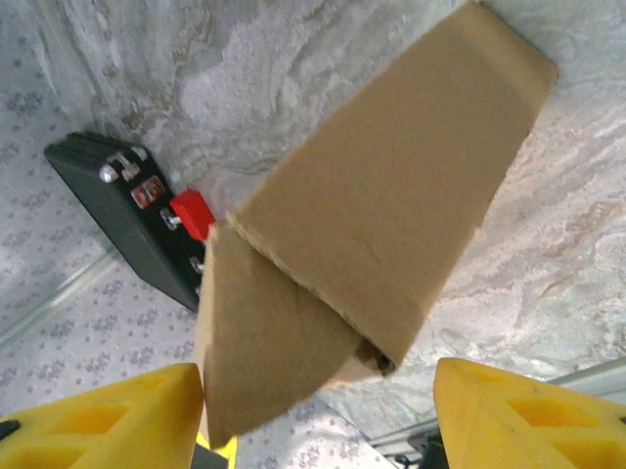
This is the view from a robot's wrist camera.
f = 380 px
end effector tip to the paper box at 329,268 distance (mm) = 27
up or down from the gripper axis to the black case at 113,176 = down
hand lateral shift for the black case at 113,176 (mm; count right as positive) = -241
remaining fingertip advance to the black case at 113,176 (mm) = 375
